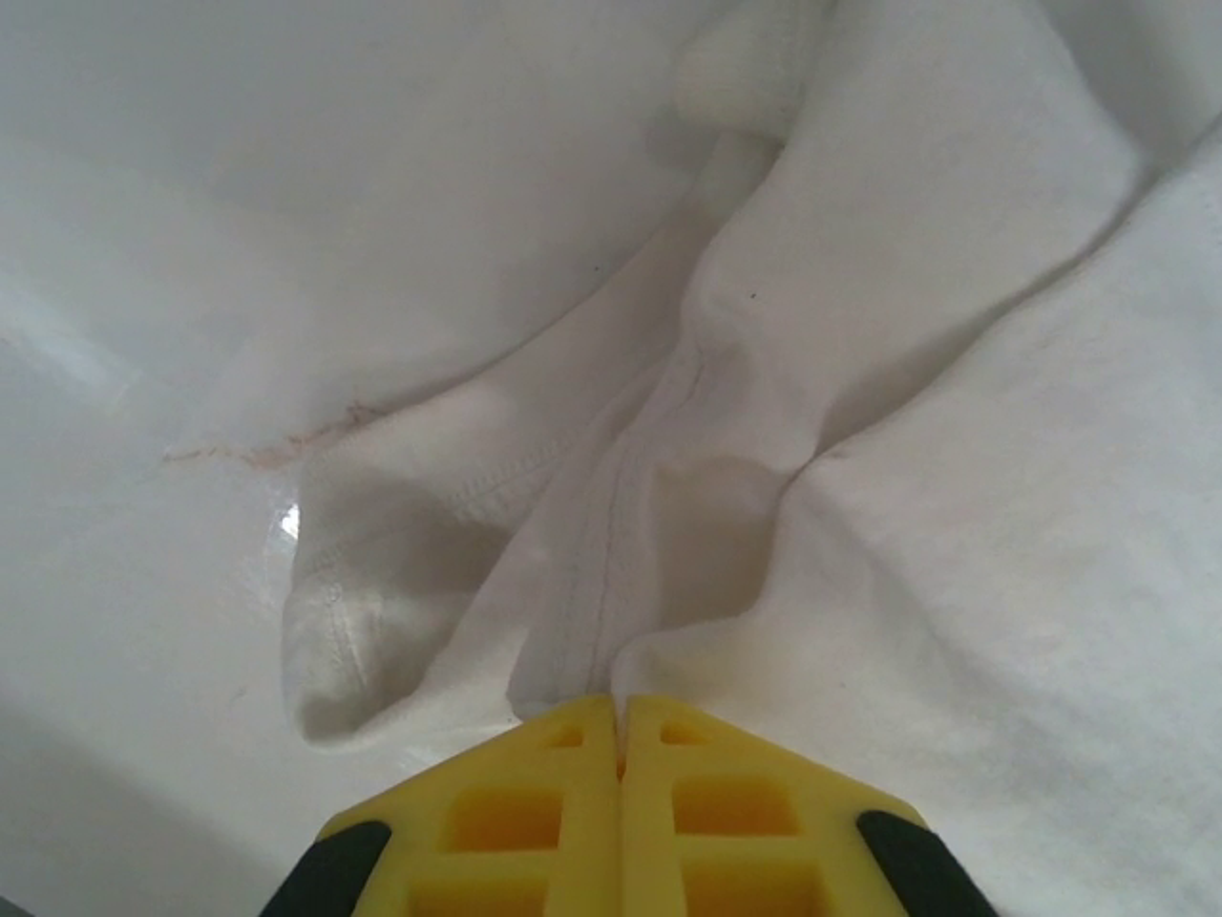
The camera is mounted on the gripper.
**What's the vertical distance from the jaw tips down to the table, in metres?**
The tips are 0.063 meters up.

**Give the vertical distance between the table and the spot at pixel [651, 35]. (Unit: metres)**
It's 0.000 meters up.

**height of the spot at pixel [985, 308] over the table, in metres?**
It's 0.017 meters up.

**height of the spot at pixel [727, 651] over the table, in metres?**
It's 0.040 meters up.

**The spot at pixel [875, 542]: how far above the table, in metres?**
Its height is 0.027 meters.

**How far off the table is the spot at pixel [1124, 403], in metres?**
Its height is 0.016 meters.

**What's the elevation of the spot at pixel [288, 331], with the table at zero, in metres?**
It's 0.000 meters up.

